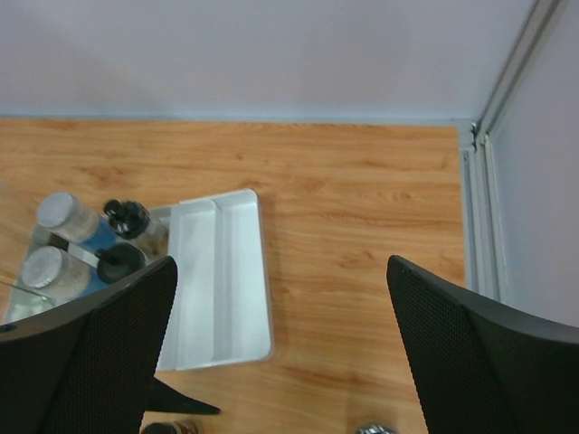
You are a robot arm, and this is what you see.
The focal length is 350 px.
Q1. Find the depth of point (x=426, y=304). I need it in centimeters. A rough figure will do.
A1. About 11 cm.

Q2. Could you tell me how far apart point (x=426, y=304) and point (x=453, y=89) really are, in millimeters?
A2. About 594 mm.

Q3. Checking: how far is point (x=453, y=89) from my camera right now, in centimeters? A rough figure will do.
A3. About 59 cm.

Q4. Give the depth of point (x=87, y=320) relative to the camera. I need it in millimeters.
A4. About 81 mm.

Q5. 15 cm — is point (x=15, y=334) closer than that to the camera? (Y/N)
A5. Y.

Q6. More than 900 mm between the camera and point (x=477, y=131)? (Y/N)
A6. N.

